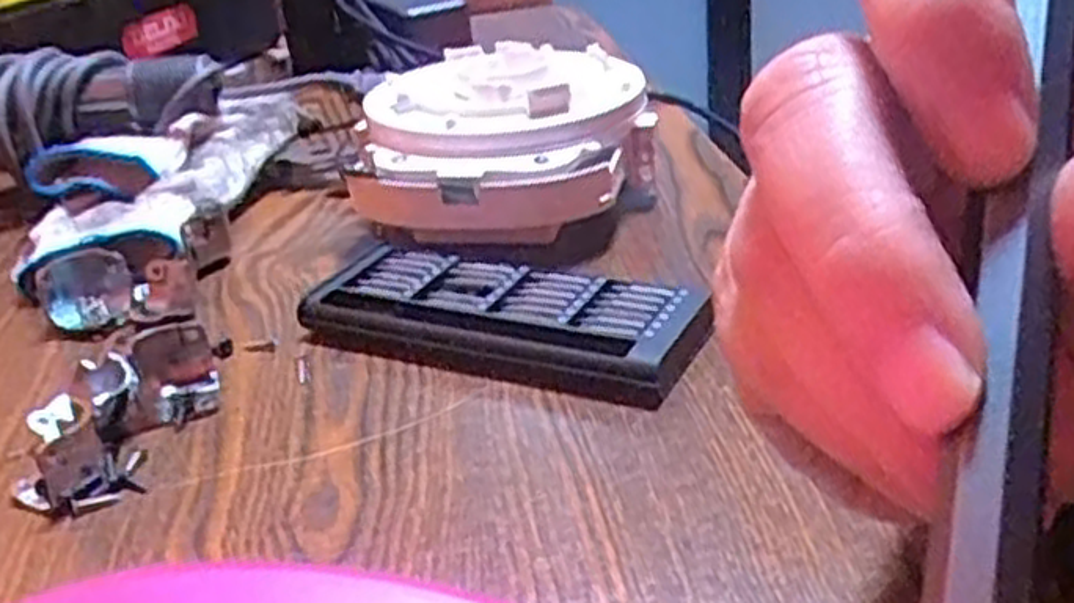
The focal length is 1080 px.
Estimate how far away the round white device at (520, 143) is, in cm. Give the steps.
Endpoints: (343, 171), (653, 171)
True span: about 15.4 cm
Span in pixels = 653 - 343 = 310 px
Distance = focal length * true span / span in pixels = 1080 * 15.4 / 310 = 53.7 cm
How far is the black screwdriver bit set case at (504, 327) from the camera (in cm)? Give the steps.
Endpoints: (306, 295), (699, 350)
True span: about 15.9 cm
Span in pixels = sqrt((699 - 306)^2 + (350 - 295)^2) = 397 px
Distance = focal length * true span / span in pixels = 1080 * 15.9 / 397 = 43.3 cm
